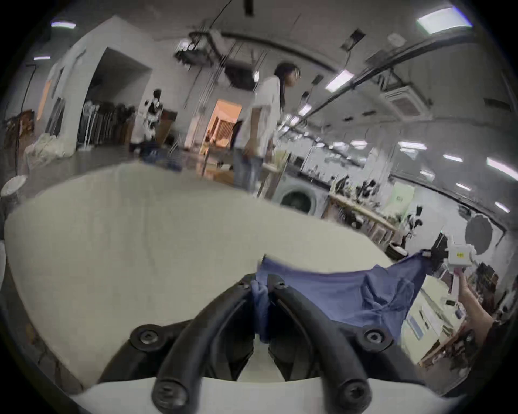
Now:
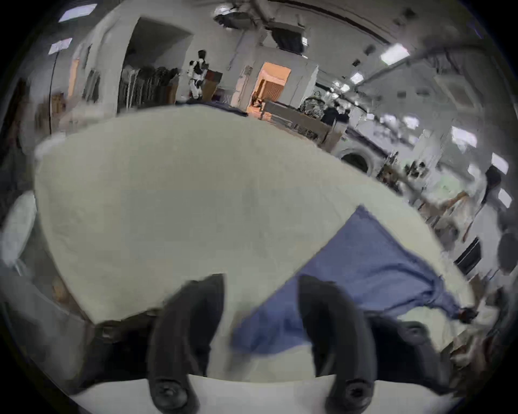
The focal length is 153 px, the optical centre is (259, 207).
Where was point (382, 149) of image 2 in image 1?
[324, 182]
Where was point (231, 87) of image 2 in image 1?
[185, 126]
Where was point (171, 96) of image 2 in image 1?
[127, 135]
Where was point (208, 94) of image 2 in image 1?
[162, 135]
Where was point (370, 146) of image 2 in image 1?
[311, 181]
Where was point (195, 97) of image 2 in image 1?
[148, 139]
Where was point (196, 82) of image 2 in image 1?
[150, 123]
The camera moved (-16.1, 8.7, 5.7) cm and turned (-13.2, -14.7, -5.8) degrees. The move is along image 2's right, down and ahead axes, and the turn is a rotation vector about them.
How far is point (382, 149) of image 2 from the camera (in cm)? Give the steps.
Match in image 1: (324, 182)
Lens distortion: too large to triangulate
Depth by eye ~ 119.1 cm
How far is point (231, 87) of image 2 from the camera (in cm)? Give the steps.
Match in image 1: (185, 126)
Lens distortion: too large to triangulate
Depth by eye ~ 452.6 cm
